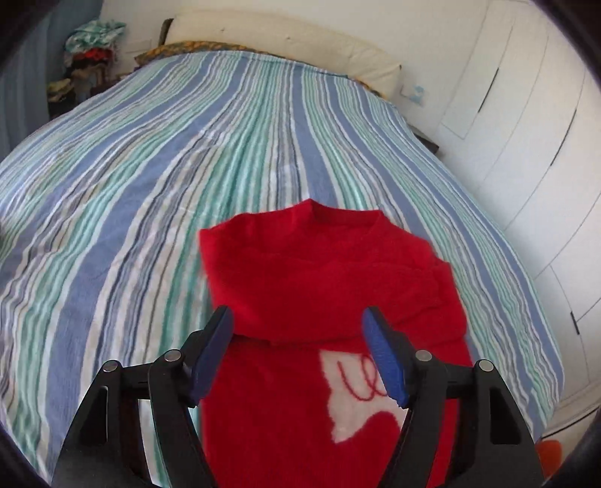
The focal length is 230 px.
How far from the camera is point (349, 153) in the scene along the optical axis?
632mm

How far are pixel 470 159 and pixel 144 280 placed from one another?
196.3 centimetres

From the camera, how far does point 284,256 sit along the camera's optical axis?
0.282m

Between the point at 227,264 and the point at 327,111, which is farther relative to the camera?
the point at 327,111

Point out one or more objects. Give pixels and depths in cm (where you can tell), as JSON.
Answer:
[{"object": "pale headboard cushion", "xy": [285, 45]}, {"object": "striped bedspread", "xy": [187, 158], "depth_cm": 38.0}]

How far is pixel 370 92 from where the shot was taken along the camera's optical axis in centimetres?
123.8

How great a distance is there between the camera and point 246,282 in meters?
0.239

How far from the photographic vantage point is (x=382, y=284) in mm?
292

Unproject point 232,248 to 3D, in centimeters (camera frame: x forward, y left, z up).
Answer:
(26.2, 7.5, -0.1)

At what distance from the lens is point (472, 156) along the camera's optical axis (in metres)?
1.280

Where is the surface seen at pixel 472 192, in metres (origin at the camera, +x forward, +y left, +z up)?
(1.289, -1.256, 0.399)

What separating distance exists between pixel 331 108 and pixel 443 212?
754 mm

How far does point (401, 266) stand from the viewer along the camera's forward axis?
32.5cm

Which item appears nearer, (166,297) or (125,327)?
(125,327)

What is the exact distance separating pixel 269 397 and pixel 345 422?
7.6 cm

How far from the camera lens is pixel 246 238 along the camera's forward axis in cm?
28.1

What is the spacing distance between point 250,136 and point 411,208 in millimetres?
426

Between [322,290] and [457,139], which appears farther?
[457,139]
